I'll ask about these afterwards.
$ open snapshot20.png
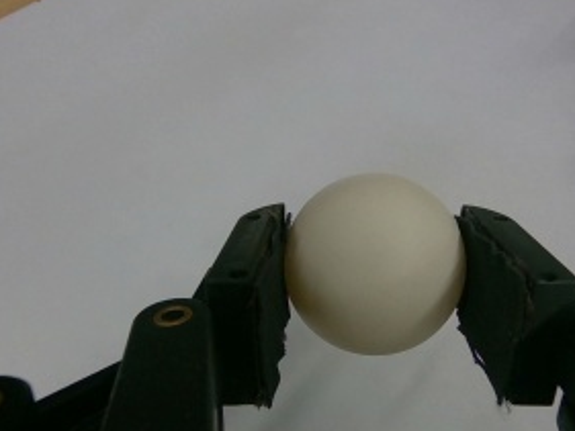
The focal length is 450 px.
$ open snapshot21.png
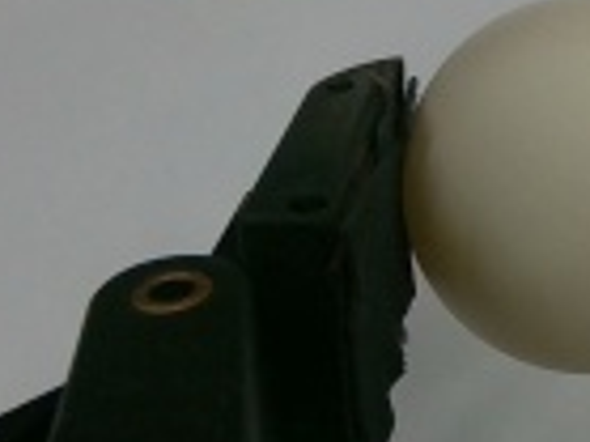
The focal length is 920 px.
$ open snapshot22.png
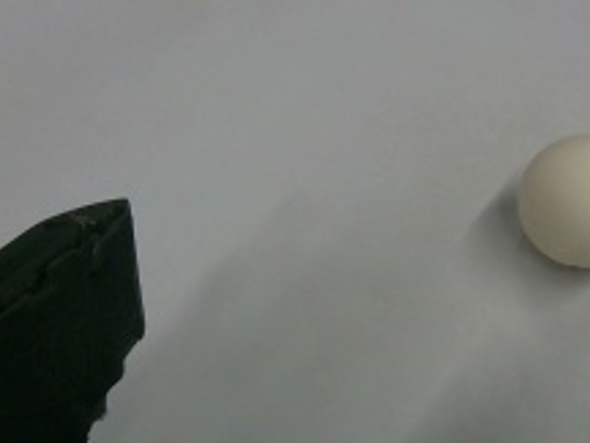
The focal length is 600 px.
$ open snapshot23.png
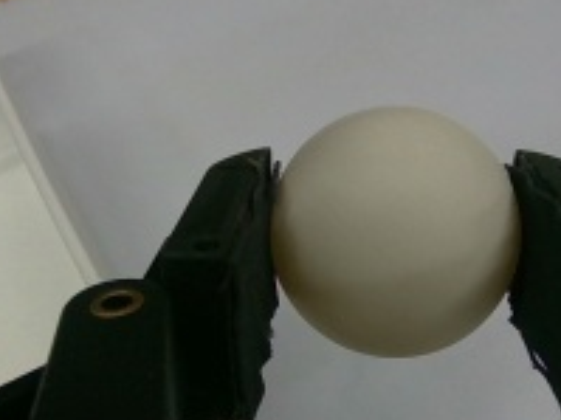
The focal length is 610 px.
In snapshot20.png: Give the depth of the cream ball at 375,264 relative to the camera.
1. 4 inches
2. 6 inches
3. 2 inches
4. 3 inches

4

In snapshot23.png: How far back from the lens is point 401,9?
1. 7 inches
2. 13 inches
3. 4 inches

2

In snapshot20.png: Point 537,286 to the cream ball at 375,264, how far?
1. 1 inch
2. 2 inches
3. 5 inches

1

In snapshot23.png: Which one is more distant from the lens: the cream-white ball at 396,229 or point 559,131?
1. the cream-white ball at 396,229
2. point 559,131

2

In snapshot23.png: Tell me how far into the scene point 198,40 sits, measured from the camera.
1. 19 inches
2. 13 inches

2

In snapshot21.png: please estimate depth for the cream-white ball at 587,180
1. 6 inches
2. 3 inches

2

